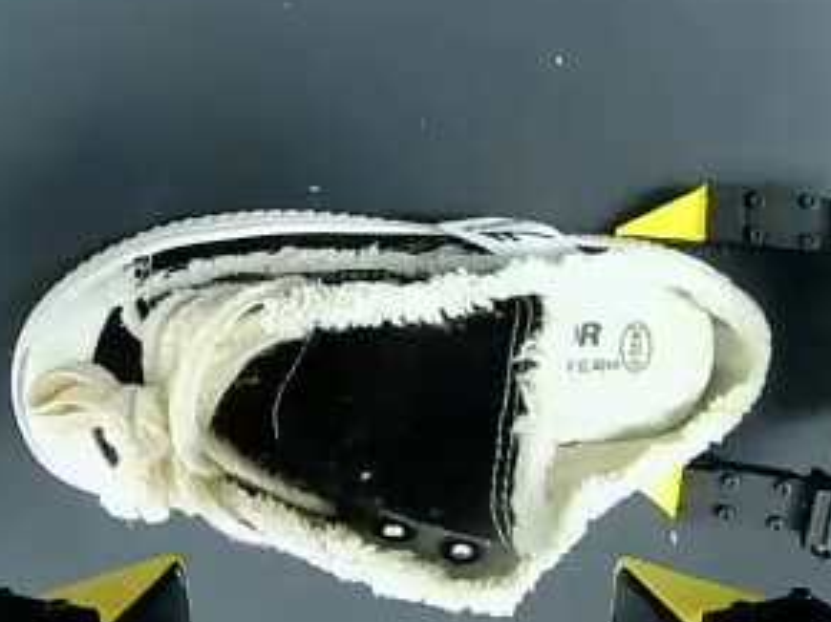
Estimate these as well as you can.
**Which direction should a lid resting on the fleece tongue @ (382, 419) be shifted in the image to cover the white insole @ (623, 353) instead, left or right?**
right

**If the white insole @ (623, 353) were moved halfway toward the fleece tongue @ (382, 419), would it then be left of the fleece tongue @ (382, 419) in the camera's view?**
no

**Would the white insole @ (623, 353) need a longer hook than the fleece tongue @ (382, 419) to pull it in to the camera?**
yes

